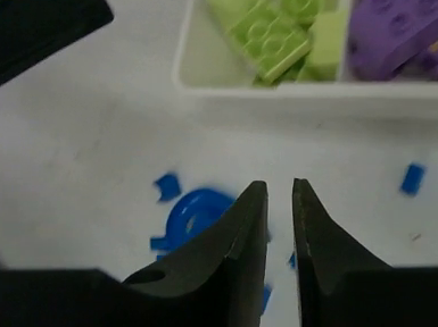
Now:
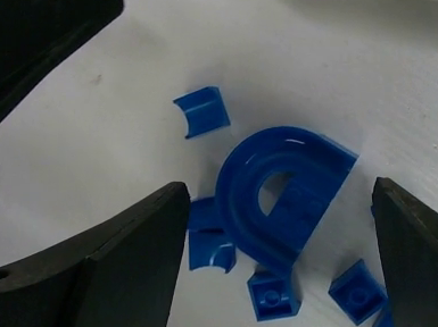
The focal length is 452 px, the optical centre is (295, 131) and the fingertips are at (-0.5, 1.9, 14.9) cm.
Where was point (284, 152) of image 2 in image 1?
[200, 202]
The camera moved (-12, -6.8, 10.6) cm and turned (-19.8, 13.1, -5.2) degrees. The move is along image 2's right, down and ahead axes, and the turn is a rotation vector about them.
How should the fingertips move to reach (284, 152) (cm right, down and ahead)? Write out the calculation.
Same point in image 1: (200, 202)
Lens distortion: small
With the camera's turn undone = (200, 202) rotated by (19.8, -13.1, 5.2) degrees = (83, 28)
Disparity in x = 83 - 284 = -201 px
Pixels from centre = 83 - 295 = -212 px
Depth = (focal length * move right - pixels from centre * move ahead) / disparity = (452 * (-12) - (-212) * 10.6) / (-201) = (-5424 - (-2247.2)) / (-201) = -3176.8 / (-201) = 15.8 cm
Right of the camera = (x - centre x) * depth / focal length = (284 - 295) * 15.8 / 452 = -0.4 cm
Down from the camera = (y - centre y) * depth / focal length = (152 - 131) * 15.8 / 452 = 0.7 cm
From the fingertips = (right, down, depth) - fingertips = (-0.4, 0.7, 15.8) - (-0.5, 1.9, 14.9) = (0.1, -1.2, 0.9) cm
Between the fingers? maybe
